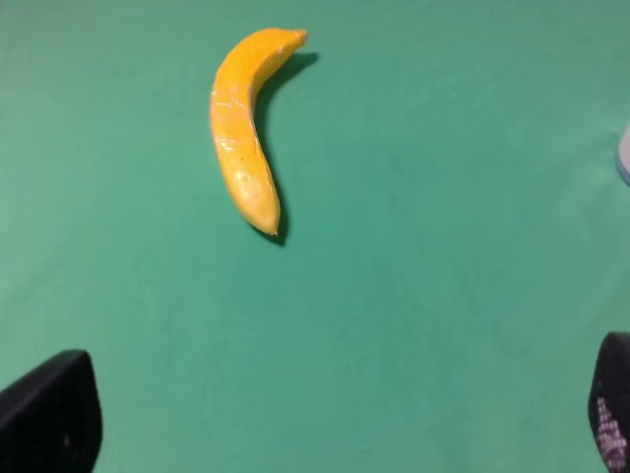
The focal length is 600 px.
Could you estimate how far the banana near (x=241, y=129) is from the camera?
About 408 mm
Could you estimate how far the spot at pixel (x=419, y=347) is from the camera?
About 363 mm
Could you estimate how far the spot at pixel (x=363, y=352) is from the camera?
About 363 mm
